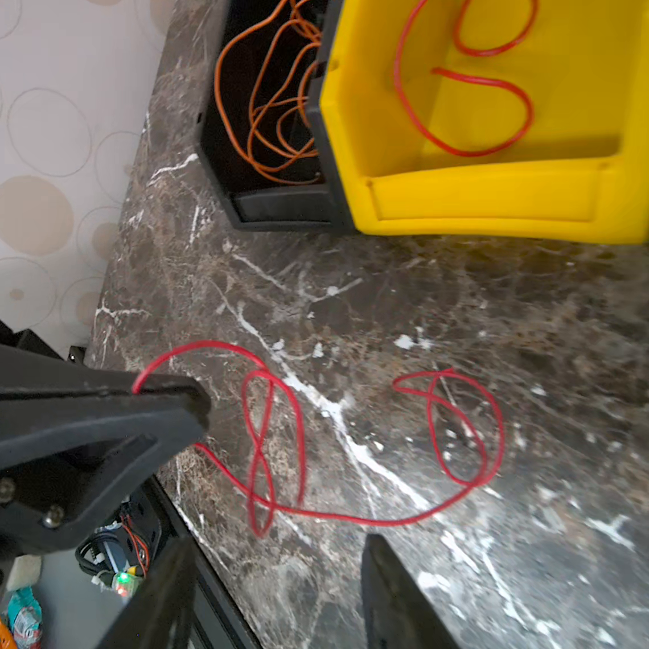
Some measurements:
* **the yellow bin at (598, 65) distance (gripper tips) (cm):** 22.6
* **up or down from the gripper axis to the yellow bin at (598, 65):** up
